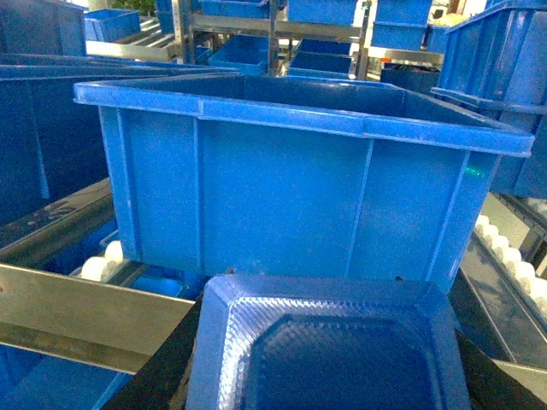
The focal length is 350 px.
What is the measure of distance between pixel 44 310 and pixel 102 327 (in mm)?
54

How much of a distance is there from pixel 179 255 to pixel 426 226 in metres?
0.216

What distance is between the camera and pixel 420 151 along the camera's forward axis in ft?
0.802

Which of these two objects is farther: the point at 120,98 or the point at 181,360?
the point at 120,98

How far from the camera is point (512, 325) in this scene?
0.953ft

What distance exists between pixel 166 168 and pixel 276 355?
9.98 inches

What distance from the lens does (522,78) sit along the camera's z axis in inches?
23.63

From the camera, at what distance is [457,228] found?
0.266m

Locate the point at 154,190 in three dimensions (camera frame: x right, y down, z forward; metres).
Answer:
(-0.110, -0.020, 0.300)

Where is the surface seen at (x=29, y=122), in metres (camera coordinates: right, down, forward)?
(-0.280, -0.101, 0.382)

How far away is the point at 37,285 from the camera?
11.09 inches

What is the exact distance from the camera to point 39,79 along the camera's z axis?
38.8 cm

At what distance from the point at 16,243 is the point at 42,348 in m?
0.108

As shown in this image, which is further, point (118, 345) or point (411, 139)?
point (118, 345)

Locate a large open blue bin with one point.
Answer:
[291,189]

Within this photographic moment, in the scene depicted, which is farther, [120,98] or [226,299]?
[120,98]

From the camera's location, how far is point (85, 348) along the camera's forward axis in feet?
1.005

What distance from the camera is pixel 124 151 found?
11.02 inches
